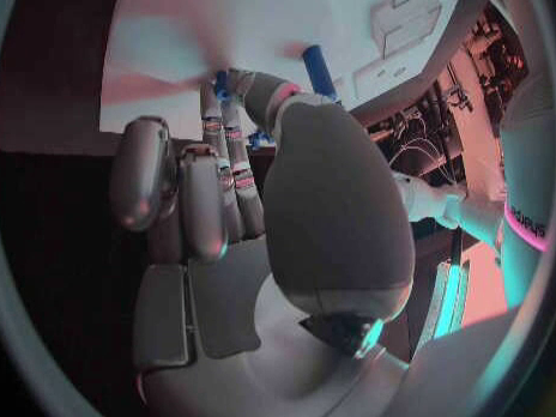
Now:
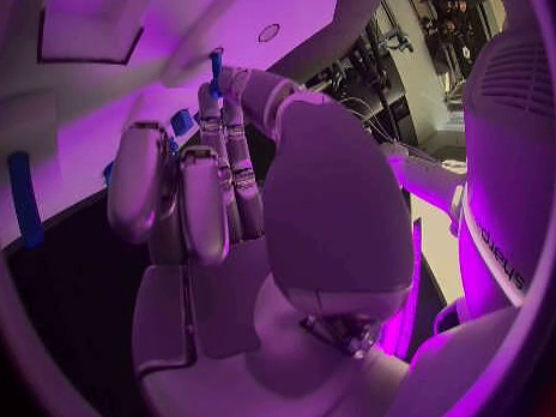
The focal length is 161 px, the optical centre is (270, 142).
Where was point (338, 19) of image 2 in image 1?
[423, 72]
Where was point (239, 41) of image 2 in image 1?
[388, 71]
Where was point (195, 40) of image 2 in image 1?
[382, 63]
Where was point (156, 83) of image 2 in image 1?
[352, 75]
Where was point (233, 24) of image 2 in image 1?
[394, 62]
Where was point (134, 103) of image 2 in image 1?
[337, 81]
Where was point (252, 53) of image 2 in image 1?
[385, 81]
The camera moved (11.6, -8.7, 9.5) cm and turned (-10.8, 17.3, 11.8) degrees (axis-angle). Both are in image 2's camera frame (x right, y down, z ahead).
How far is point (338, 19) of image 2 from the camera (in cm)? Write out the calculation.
Match in image 1: (423, 72)
Lens distortion: too large to triangulate
Depth ≈ 21.1 cm
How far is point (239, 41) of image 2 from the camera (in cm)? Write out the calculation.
Match in image 1: (388, 71)
Lens distortion: too large to triangulate
Depth ≈ 12.1 cm
